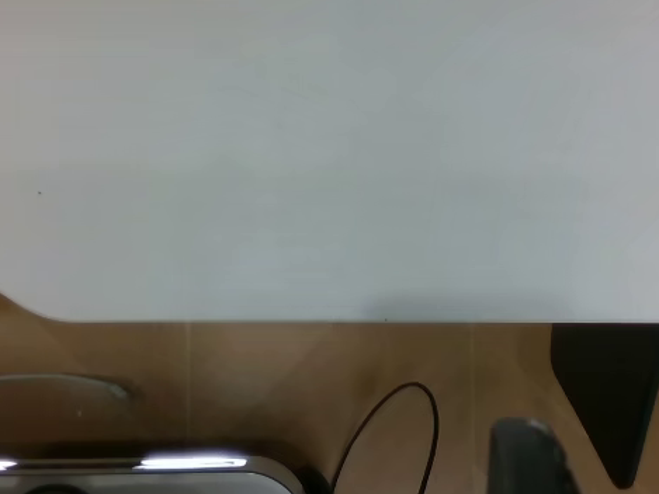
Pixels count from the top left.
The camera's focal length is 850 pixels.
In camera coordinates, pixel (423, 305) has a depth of 416 millimetres.
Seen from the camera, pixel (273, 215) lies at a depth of 414 millimetres.
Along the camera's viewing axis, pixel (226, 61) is 415 millimetres out.
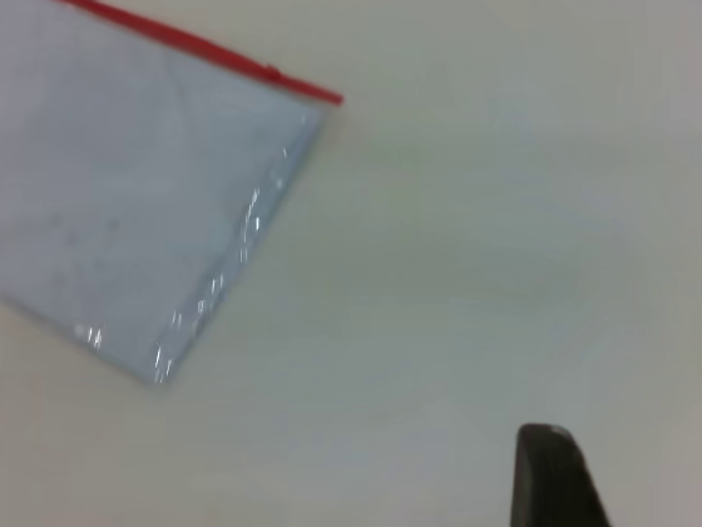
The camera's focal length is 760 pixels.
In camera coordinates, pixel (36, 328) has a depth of 509 millimetres.
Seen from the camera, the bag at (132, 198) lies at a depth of 541 millimetres.
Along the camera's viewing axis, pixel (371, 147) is 539 millimetres out.
